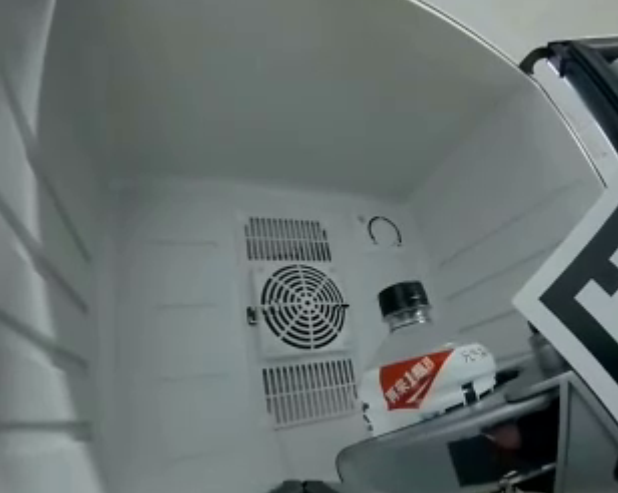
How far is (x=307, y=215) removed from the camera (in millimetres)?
320

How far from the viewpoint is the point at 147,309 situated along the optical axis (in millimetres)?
213

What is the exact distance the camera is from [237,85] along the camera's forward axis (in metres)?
0.224

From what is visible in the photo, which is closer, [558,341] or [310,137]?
[558,341]

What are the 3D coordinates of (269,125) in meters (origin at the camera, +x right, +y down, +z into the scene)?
(-0.032, -0.104, 0.261)

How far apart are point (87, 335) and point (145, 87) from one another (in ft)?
0.586

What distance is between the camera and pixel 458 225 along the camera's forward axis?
316 millimetres

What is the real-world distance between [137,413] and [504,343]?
32.6 cm

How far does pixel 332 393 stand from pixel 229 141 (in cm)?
23.8

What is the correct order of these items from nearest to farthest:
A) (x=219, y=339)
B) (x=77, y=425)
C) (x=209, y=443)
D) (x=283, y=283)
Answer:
(x=77, y=425) → (x=209, y=443) → (x=219, y=339) → (x=283, y=283)

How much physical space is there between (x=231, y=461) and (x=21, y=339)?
0.167 m

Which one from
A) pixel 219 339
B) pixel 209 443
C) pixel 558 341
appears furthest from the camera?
pixel 219 339

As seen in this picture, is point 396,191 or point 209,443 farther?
point 396,191

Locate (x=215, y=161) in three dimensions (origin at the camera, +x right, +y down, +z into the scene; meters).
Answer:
(-0.084, -0.080, 0.278)

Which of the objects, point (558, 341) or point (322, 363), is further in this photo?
point (322, 363)

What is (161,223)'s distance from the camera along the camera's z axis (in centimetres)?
25.2

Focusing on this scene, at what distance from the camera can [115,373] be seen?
181 millimetres

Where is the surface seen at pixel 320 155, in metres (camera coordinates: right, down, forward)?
(0.011, -0.089, 0.300)

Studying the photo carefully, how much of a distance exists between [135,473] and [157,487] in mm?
19

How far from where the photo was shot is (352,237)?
1.083 feet

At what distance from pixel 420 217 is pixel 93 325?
0.350 m

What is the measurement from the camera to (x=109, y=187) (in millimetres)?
247

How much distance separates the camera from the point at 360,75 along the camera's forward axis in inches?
9.19
